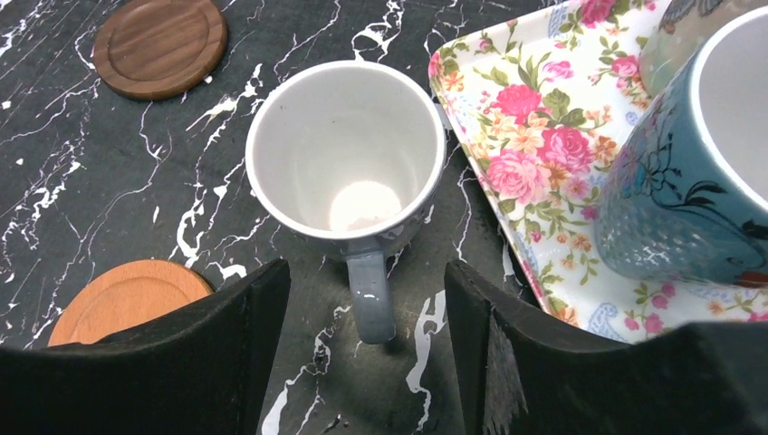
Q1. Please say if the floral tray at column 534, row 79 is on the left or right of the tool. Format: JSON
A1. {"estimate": "right"}

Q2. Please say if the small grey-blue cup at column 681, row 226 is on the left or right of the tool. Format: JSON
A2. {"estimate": "right"}

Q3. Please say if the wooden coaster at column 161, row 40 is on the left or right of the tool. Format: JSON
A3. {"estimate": "left"}

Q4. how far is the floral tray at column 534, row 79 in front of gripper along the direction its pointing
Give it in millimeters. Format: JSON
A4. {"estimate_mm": 135}

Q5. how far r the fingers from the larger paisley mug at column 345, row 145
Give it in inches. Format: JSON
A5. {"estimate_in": 2.5}

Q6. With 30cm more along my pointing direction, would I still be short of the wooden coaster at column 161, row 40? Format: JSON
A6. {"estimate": false}

